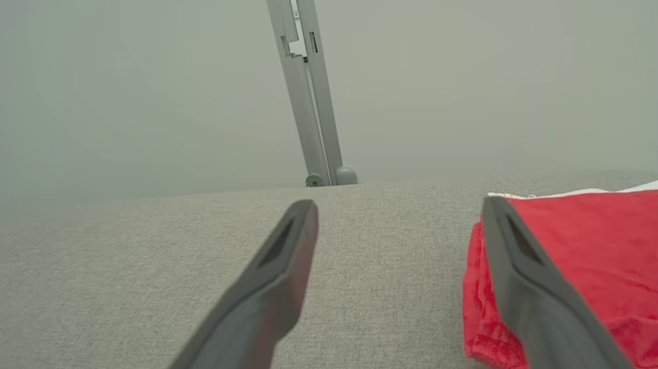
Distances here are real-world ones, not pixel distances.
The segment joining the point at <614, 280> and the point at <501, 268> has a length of 0.173m.
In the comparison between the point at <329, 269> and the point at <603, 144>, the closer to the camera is the point at <329, 269>.
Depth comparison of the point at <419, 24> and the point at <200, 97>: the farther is the point at <200, 97>.
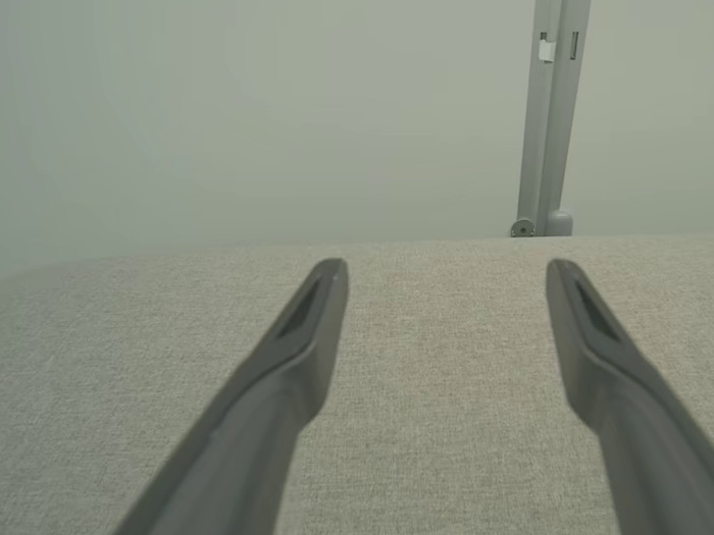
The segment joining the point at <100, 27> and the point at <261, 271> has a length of 0.434m.
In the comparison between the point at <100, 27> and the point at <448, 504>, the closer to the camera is the point at <448, 504>.
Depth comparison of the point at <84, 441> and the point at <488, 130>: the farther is the point at <488, 130>.
